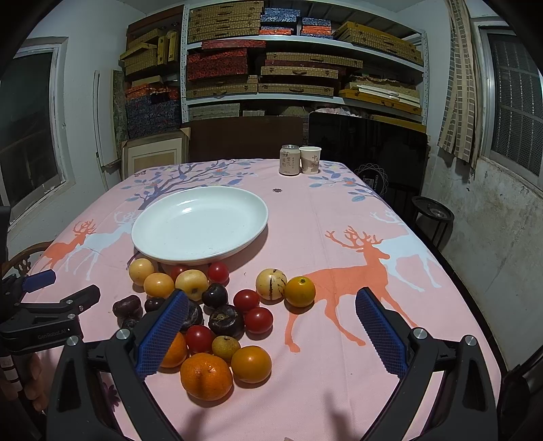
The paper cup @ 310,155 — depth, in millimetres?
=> 616 mm
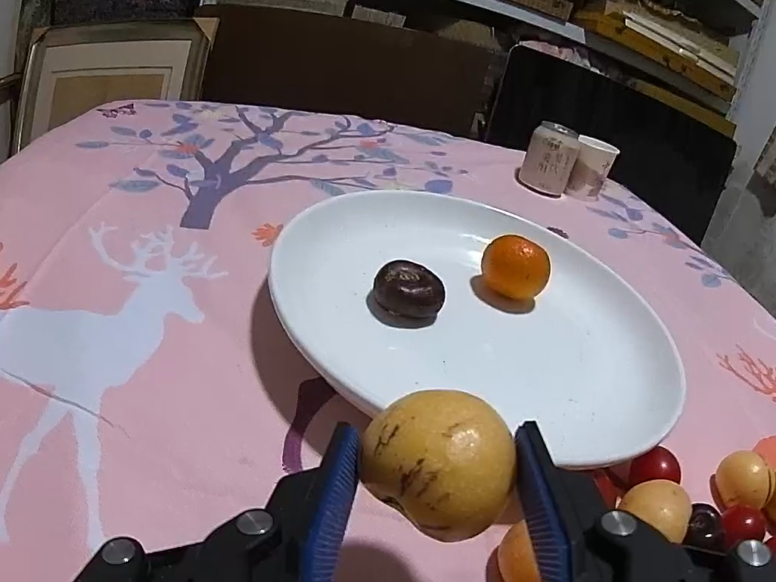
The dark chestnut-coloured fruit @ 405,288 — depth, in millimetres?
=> 259 mm
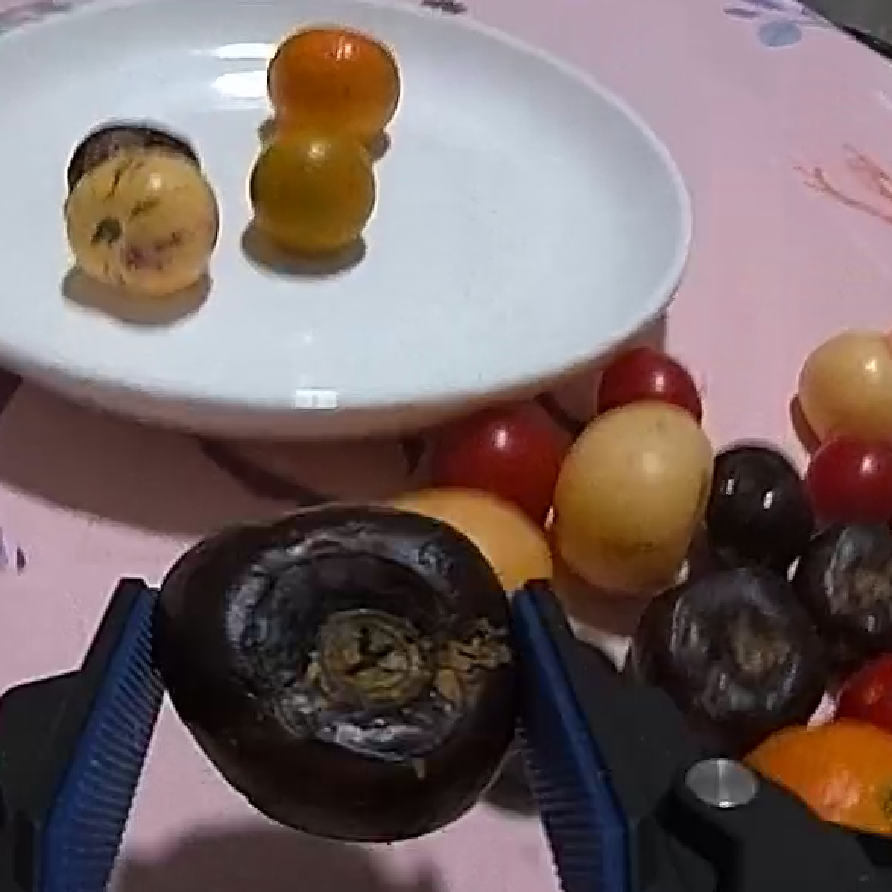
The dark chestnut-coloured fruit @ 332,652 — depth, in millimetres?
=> 105 mm
